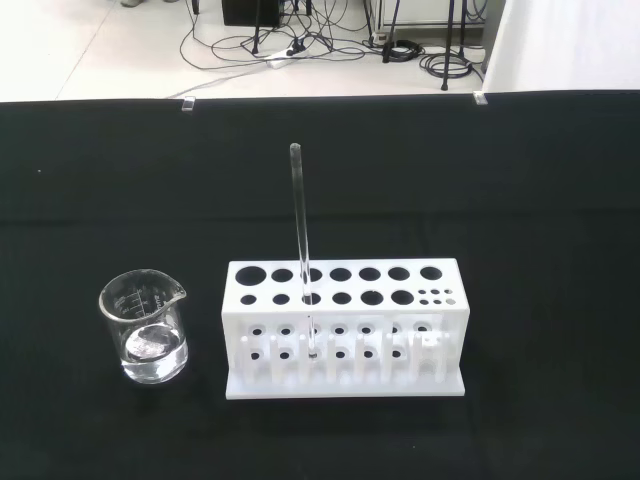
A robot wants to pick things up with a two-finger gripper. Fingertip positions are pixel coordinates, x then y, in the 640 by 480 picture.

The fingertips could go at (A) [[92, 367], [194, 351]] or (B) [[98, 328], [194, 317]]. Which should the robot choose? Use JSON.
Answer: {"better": "B", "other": "misses"}

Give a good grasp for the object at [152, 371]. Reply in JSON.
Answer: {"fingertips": [[97, 328], [194, 299]]}

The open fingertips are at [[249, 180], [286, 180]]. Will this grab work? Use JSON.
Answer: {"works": false, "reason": "finger_hits_object"}

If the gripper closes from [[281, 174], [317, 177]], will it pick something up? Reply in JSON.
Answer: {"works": true}

